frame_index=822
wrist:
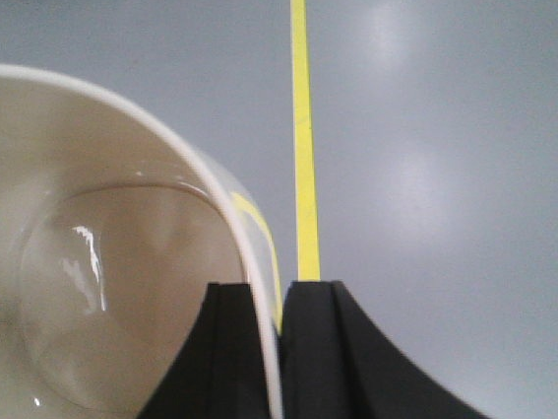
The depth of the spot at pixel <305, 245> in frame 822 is 126 centimetres.
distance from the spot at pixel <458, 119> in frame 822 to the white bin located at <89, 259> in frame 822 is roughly 140 centimetres
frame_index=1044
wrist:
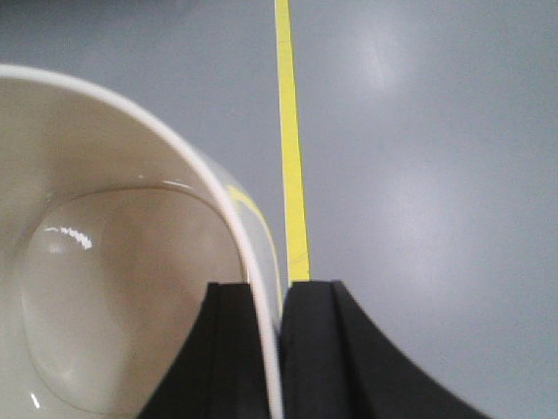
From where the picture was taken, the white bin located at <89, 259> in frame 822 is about 21 centimetres away.
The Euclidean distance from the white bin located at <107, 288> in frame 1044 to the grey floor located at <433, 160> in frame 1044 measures 127 centimetres.
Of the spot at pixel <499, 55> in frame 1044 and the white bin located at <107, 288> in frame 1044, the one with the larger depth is the spot at pixel <499, 55> in frame 1044.
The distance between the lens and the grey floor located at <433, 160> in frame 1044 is 136 centimetres.
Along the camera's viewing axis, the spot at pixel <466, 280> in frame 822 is 116 centimetres out.
